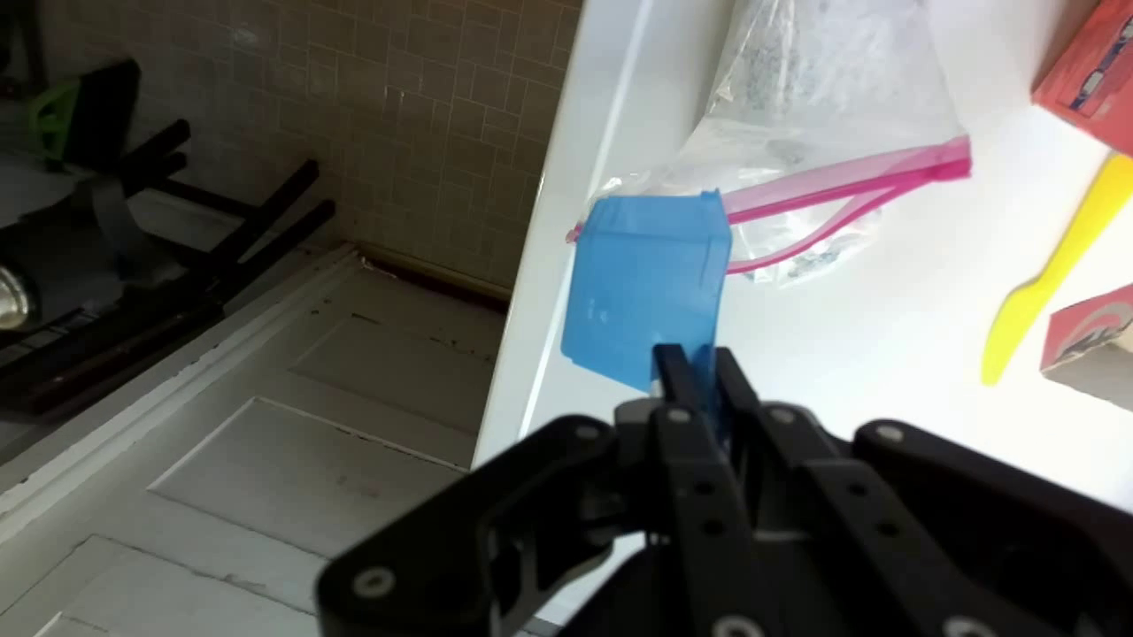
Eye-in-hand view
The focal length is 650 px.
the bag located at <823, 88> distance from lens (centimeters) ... 37.1
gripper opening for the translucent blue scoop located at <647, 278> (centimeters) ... 4.0
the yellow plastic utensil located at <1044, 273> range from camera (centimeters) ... 42.7
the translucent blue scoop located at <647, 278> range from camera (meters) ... 0.172
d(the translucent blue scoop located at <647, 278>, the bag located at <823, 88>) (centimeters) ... 26.4
